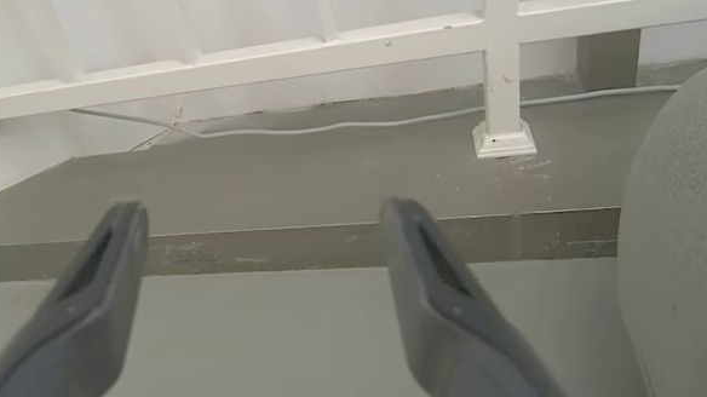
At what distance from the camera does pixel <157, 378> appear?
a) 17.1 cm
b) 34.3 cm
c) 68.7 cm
c
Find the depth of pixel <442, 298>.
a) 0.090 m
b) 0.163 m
a
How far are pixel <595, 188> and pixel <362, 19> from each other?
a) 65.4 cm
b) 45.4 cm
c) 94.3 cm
b
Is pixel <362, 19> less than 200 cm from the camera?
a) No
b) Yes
b
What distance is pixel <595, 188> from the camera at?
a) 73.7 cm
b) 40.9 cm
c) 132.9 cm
a
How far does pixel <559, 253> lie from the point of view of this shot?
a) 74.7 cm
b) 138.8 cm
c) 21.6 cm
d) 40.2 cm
a
